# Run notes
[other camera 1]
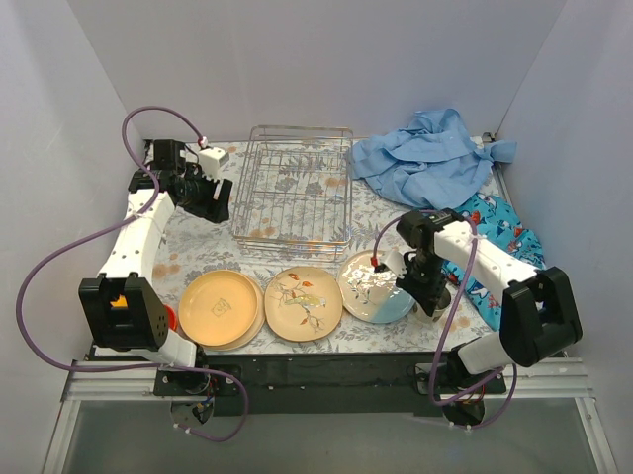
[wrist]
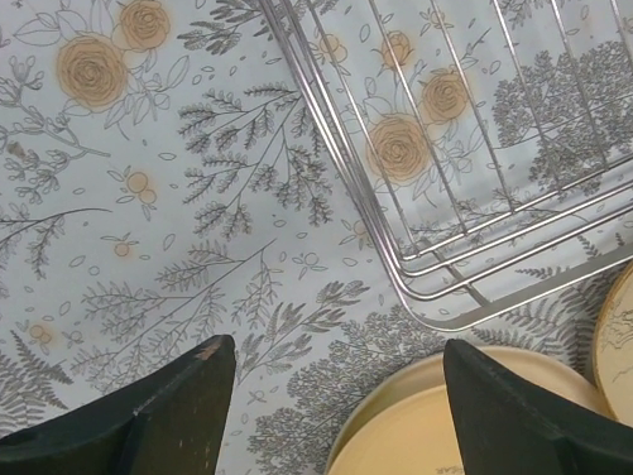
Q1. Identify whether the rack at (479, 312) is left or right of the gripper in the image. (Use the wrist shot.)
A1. right

